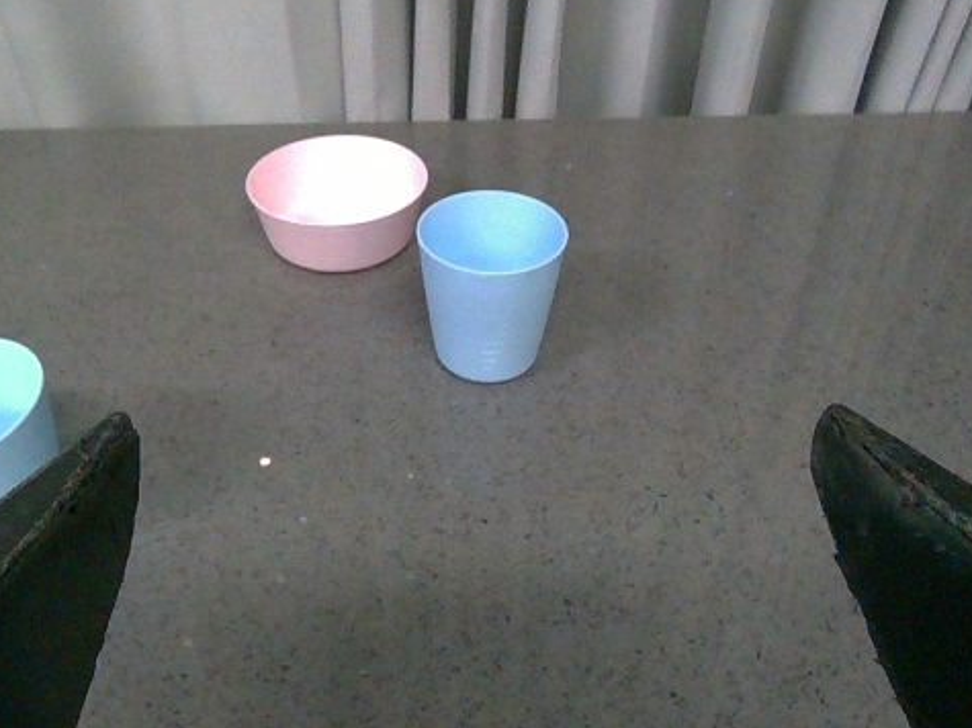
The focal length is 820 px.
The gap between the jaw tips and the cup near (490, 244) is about 36 cm.
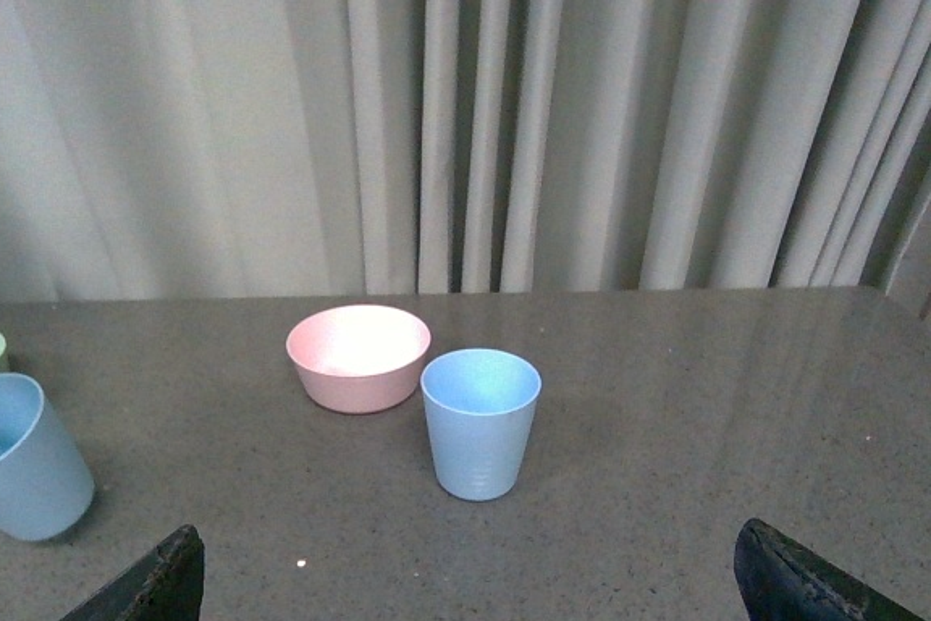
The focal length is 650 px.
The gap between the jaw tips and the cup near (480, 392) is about 36 cm.
